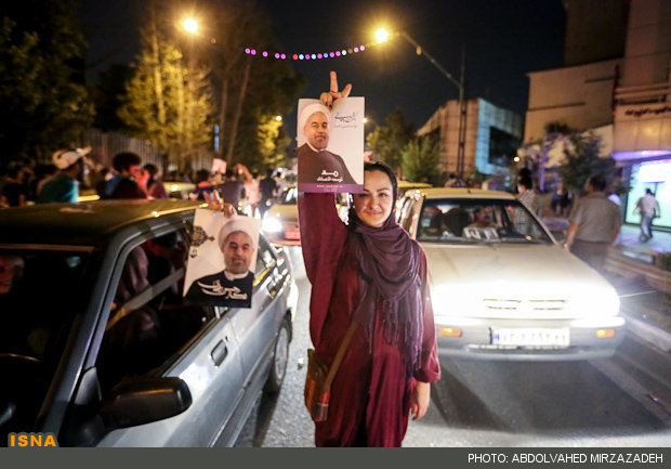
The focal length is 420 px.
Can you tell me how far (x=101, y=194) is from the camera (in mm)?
5402

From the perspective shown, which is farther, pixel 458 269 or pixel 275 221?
pixel 275 221

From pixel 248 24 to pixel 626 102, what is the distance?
2261 centimetres

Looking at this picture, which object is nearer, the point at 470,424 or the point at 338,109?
the point at 338,109

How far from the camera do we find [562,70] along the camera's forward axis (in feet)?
101

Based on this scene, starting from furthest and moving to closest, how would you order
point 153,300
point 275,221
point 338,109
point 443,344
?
point 275,221 > point 443,344 > point 153,300 > point 338,109

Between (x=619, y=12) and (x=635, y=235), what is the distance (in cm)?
2584

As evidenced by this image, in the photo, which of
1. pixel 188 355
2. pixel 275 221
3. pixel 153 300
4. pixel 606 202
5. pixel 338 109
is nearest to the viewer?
pixel 338 109

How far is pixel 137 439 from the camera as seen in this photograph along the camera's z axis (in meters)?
1.60

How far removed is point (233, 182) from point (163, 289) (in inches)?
206

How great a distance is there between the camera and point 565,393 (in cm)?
350

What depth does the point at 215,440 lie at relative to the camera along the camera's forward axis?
208cm

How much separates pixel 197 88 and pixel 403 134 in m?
20.1

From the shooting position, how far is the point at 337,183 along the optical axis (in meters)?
1.50

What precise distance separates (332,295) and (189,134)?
77.5 feet

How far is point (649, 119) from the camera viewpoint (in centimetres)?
1153

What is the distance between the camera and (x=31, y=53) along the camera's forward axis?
10.4 m

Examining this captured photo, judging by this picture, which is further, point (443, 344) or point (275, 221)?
point (275, 221)

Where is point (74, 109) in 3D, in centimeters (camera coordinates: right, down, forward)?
(-728, -347, 1177)

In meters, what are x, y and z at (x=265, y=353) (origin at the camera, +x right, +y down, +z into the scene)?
(-0.49, 0.83, 2.94)

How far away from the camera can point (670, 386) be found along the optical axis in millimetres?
3729

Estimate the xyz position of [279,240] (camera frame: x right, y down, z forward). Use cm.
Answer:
(-113, 13, 856)

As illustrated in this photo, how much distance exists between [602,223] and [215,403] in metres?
5.29
